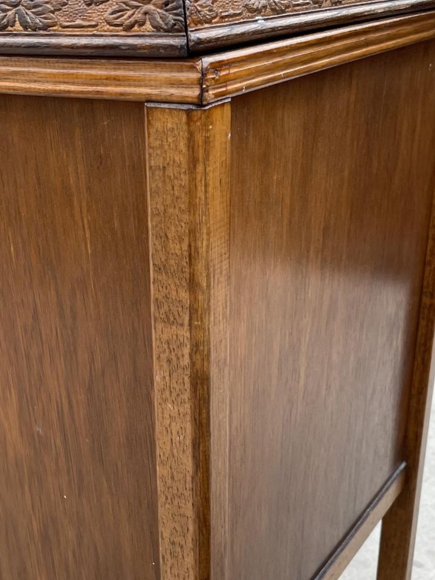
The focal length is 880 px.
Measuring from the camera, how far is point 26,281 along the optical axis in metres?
0.82

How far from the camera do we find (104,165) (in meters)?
0.73

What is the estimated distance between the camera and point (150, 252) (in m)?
0.71

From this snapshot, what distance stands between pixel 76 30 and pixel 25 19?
5 cm

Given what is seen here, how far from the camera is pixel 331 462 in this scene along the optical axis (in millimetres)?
1125

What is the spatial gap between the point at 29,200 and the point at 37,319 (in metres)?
0.12

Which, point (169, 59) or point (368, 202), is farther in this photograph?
point (368, 202)

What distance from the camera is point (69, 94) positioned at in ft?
2.24

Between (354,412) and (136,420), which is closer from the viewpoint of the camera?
(136,420)

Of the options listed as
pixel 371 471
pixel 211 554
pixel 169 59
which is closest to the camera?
pixel 169 59

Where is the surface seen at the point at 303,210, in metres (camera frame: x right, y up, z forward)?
(0.08, 0.08, 0.90)

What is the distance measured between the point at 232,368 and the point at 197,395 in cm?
10

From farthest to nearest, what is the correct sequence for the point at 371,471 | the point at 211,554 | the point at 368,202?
the point at 371,471, the point at 368,202, the point at 211,554

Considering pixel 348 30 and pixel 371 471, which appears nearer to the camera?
pixel 348 30

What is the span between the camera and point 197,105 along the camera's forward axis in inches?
24.9

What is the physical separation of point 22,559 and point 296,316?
42cm

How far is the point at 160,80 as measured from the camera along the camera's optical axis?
2.09 ft

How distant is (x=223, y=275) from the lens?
727 mm

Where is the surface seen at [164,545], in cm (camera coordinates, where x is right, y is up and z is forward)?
(-5, -24, 80)

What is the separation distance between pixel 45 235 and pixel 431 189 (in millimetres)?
689

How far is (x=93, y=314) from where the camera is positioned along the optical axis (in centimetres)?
79

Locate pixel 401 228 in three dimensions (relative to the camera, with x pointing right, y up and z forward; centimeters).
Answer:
(24, 8, 120)

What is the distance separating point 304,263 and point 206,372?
250mm
